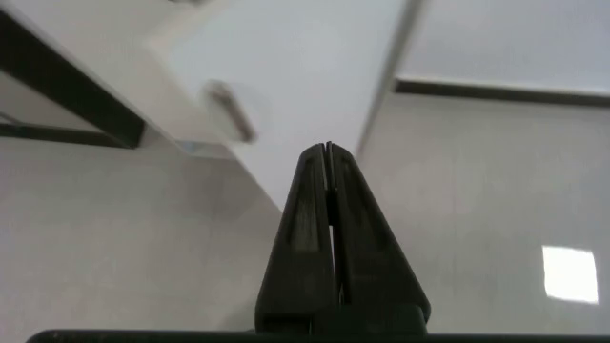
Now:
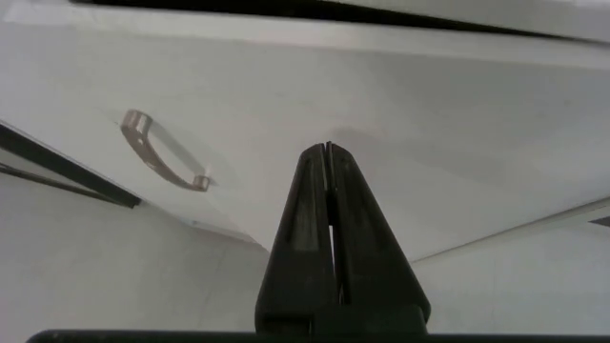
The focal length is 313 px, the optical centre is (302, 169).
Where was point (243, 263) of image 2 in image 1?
[242, 180]
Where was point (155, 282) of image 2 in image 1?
[168, 206]
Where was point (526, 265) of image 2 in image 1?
[480, 150]
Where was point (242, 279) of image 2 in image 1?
[243, 193]
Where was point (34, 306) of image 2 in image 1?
[66, 240]
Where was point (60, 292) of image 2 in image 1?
[86, 226]
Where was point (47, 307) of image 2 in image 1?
[77, 239]
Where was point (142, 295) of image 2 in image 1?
[158, 218]
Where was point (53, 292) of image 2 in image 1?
[80, 227]
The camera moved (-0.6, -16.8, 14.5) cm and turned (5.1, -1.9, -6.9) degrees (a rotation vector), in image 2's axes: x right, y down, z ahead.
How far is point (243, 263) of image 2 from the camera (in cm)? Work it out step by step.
In image 1: (242, 180)
Lens distortion: small
Corrected for the turn = (242, 180) rotated by (-5.1, 1.9, 6.9) degrees = (250, 201)
Disparity in y = 201 - 263 = -62 px
Pixels from centre = 201 - 169 = 32 px
Depth = (focal length × move down - pixels from centre × move ahead) / disparity = (313 × (-16.8) - 32 × 14.5) / (-62) = (-5258.4 - 464) / (-62) = -5722.4 / (-62) = 92.3 cm
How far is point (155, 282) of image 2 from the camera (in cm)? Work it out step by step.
In image 1: (168, 206)
Lens distortion: small
Corrected for the turn = (168, 206) rotated by (-5.1, 1.9, 6.9) degrees = (173, 218)
Disparity in y = 218 - 282 = -64 px
Pixels from centre = 218 - 169 = 49 px
Depth = (focal length × move down - pixels from centre × move ahead) / disparity = (313 × (-16.8) - 49 × 14.5) / (-64) = (-5258.4 - 710.5) / (-64) = -5968.9 / (-64) = 93.3 cm
